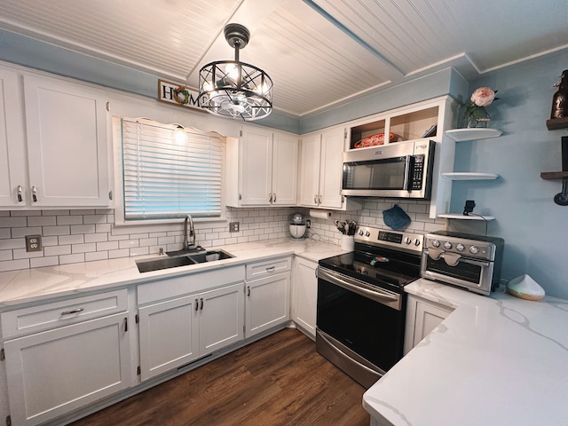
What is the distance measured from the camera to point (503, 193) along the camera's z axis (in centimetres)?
169

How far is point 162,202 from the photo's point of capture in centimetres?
226

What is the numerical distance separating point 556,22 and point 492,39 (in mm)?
262

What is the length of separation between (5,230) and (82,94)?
1062 mm

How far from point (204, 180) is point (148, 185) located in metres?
0.53

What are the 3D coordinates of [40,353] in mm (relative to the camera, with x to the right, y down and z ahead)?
(-1418, 819, 1369)

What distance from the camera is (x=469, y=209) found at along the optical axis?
1.75 metres

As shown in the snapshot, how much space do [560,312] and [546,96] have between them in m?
1.34

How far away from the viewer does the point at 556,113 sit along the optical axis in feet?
4.61

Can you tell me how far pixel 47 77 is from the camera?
1.50 metres

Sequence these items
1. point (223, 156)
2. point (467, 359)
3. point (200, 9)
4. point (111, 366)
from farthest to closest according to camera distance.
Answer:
1. point (223, 156)
2. point (111, 366)
3. point (200, 9)
4. point (467, 359)

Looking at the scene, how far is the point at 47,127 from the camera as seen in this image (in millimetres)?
1510

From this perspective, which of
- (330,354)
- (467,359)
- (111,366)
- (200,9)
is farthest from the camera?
(330,354)

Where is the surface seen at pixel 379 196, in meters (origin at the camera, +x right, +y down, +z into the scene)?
(0.80, -0.14, 1.97)

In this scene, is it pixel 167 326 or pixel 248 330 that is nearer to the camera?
pixel 167 326

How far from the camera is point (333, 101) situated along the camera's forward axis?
2404 millimetres

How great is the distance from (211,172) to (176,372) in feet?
6.04

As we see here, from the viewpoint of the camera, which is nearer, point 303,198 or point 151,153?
point 151,153

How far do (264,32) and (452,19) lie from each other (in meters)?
1.02

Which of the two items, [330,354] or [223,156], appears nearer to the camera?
[330,354]

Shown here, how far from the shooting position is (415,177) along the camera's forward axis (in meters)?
1.76

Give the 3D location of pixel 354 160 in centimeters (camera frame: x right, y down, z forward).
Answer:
(65, -49, 216)

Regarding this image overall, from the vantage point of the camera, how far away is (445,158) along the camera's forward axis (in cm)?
176
